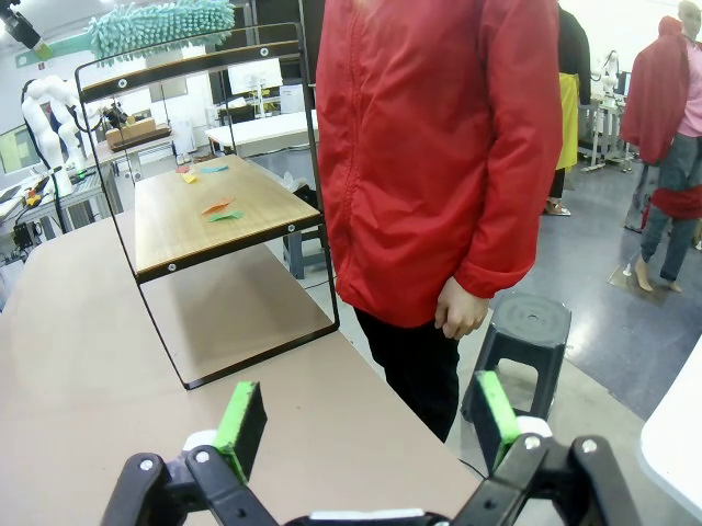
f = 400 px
Q: What's the straight distance from the point at (36, 414) over to the point at (620, 434)?
1. 529.4 centimetres
2. 290.3 centimetres
3. 159.2 centimetres
4. 965.3 centimetres
A: 3.
Q: Let me know the depth of the point at (677, 146).
1. 93.1 centimetres
2. 202.7 centimetres
3. 299.1 centimetres
4. 137.4 centimetres
A: 4.
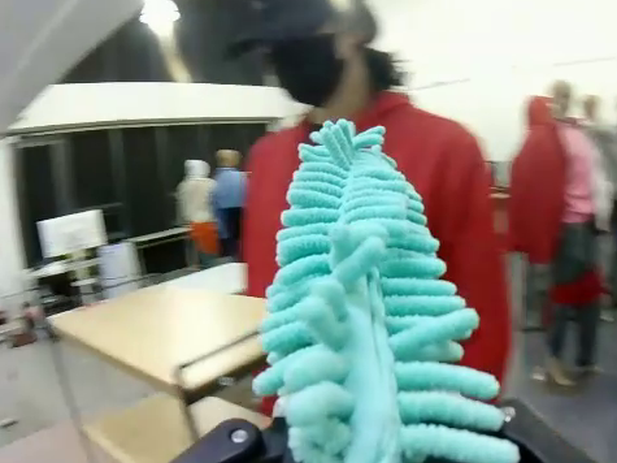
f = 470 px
Q: What's the straight distance from the point at (559, 239) over to the point at (27, 306)?
1. 575.3 centimetres
2. 1145.2 centimetres
A: 1.
Q: Let me know the depth of the point at (338, 407).
1. 9.2 centimetres
2. 2.2 centimetres
3. 4.5 centimetres
4. 1.1 centimetres
A: 1.
